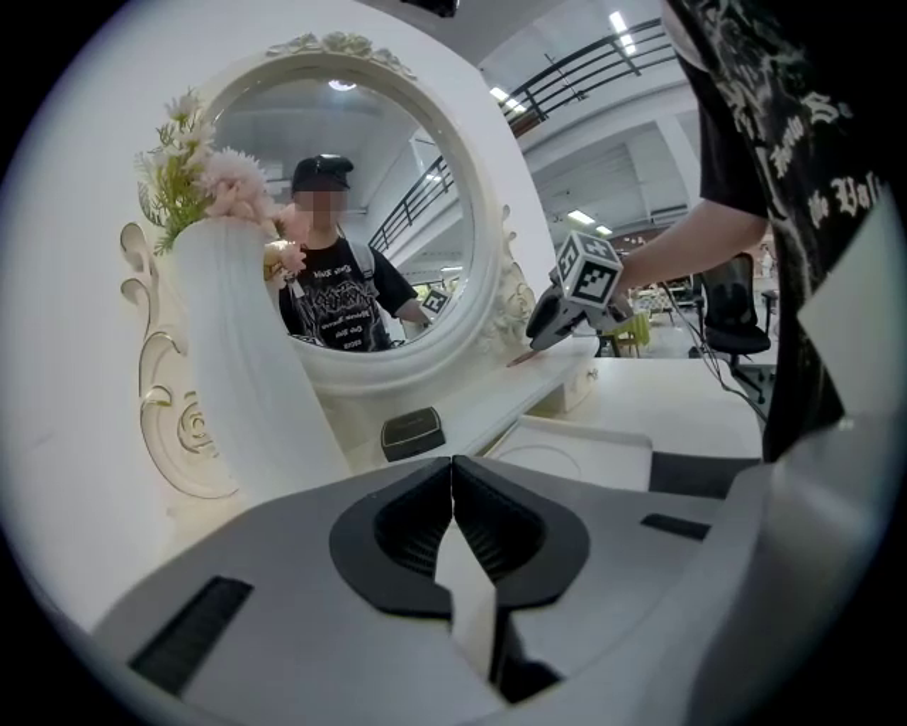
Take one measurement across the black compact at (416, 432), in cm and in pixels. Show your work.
Real span ≈ 6.4 cm
Opposite edges: (382, 444), (441, 424)
Apparent span = √((441 - 382)² + (444 - 424)²) = 62 px
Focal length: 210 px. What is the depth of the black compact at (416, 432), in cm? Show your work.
Distance = focal length · real span / apparent span = 210 · 6.4 / 62 = 21.7 cm
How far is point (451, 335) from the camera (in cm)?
31.0
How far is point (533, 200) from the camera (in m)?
0.572
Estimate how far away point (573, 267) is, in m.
0.248
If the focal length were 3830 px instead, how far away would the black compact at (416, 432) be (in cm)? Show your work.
Distance = focal length · real span / apparent span = 3830 · 6.4 / 62 = 395.4 cm
